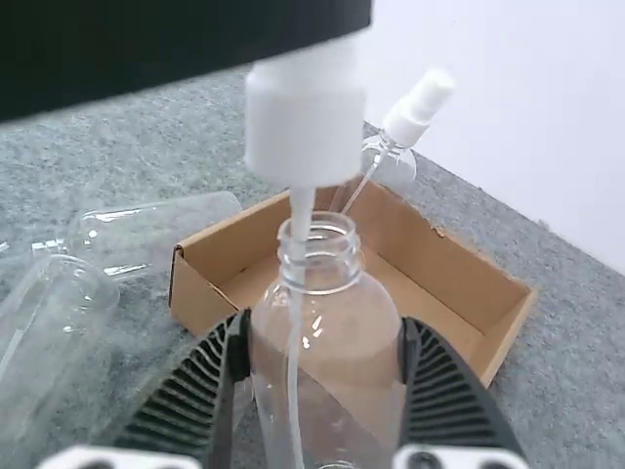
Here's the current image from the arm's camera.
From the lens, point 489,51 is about 16.3in away.
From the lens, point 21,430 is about 7.4in away.
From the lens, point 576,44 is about 14.8in away.
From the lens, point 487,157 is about 18.1in away.
